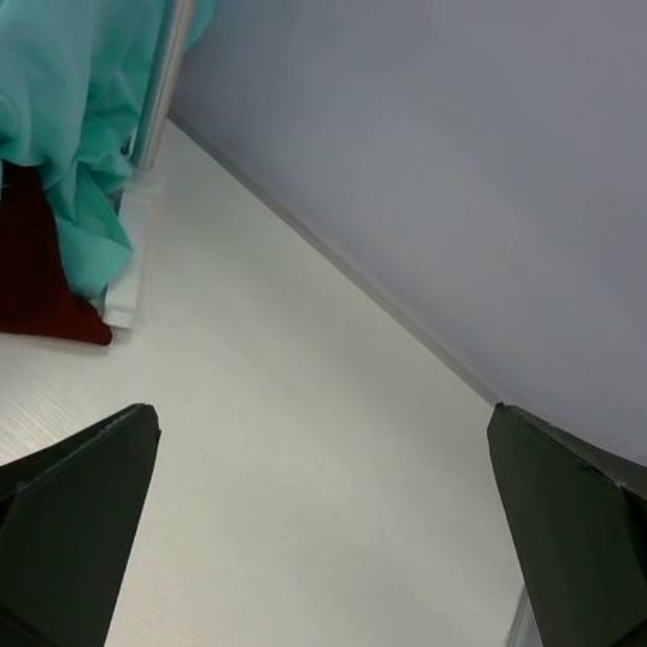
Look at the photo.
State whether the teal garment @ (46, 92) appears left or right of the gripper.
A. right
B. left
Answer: B. left
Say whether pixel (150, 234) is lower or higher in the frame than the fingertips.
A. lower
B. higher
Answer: B. higher
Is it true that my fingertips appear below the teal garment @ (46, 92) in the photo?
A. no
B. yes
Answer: B. yes
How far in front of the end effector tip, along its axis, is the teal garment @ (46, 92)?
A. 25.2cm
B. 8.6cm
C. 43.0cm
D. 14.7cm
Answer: A. 25.2cm
